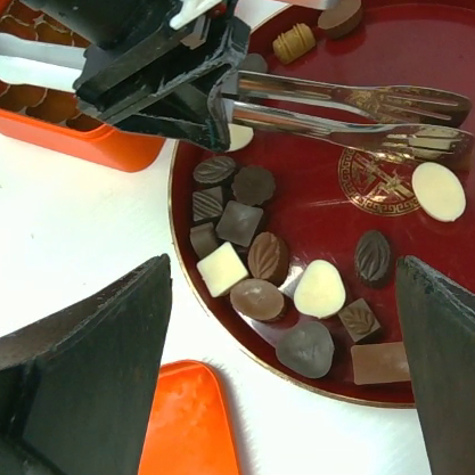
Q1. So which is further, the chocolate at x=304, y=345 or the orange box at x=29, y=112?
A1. The orange box

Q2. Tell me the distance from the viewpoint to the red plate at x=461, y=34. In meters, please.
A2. About 0.356 m

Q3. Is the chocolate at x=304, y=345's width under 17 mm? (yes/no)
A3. No

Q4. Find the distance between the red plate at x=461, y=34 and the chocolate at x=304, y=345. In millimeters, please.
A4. About 247 mm

